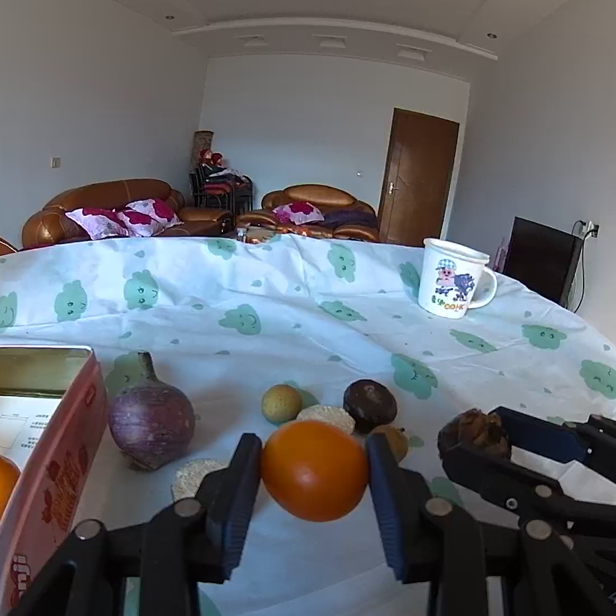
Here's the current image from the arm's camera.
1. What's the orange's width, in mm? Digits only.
37
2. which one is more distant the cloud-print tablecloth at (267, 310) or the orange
cloud-print tablecloth
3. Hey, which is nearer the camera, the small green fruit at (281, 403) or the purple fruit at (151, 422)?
purple fruit
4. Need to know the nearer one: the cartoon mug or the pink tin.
pink tin
